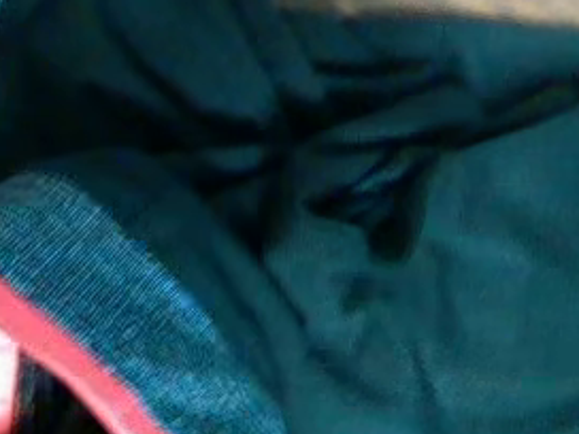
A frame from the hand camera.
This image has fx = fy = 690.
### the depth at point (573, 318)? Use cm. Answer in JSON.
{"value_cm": 25.0}

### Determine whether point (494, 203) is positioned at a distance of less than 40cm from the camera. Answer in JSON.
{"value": true}

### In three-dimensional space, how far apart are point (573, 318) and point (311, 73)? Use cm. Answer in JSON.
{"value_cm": 12.7}

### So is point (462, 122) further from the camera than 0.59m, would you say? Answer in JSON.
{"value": false}

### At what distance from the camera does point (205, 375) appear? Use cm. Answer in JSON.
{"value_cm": 17.5}

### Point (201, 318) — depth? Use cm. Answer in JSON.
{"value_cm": 18.1}

